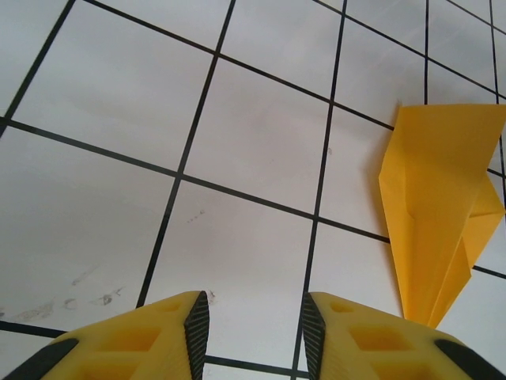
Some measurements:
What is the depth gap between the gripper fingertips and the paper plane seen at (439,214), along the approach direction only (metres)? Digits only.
0.133
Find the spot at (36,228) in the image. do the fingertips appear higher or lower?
lower
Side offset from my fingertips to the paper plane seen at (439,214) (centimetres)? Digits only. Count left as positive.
-13.9
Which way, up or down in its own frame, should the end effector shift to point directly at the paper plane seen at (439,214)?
down
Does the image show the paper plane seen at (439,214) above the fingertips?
yes
